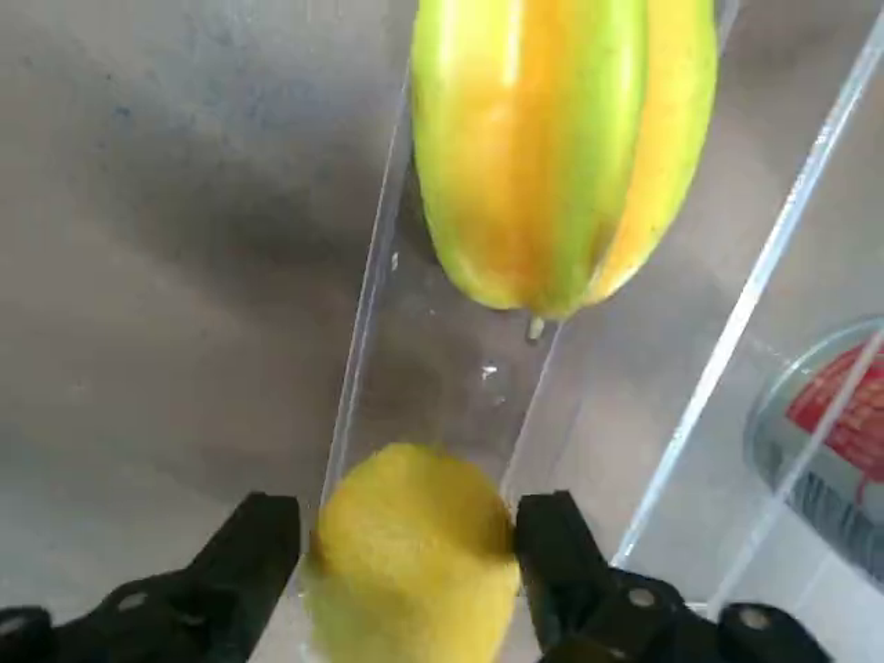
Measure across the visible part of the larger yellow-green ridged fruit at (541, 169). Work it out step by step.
True span ≈ 6.8 cm
Endpoints: (416, 169), (696, 169)
Span in the image = 696 - 416 = 280 px
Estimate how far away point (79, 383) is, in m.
0.172
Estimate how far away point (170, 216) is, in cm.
15.6
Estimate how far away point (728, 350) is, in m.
0.216
